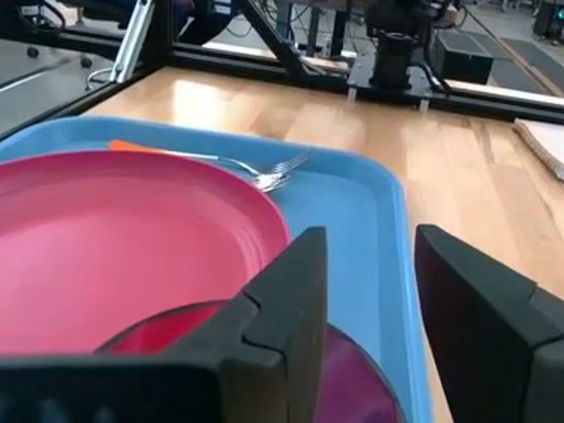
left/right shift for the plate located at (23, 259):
left 21 cm
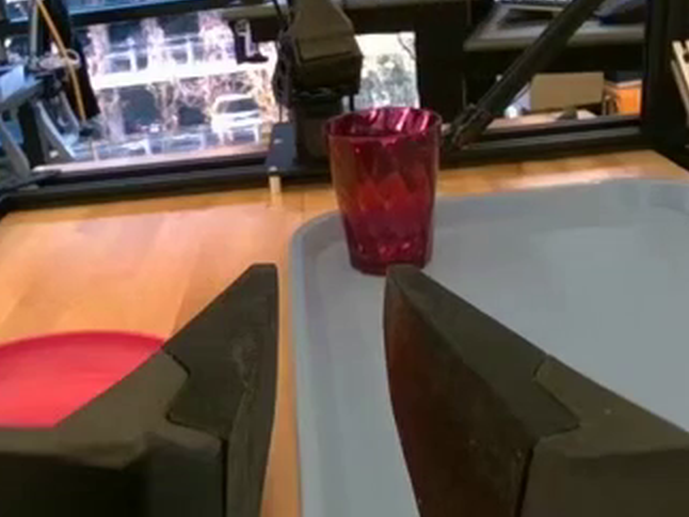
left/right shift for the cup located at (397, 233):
right 9 cm
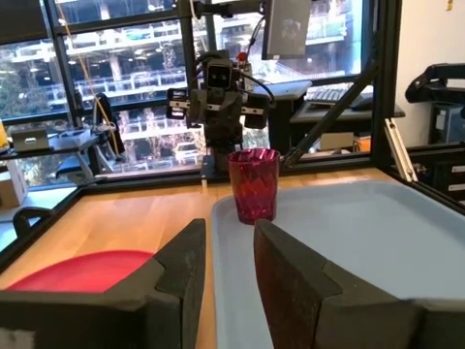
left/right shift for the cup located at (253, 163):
right 8 cm
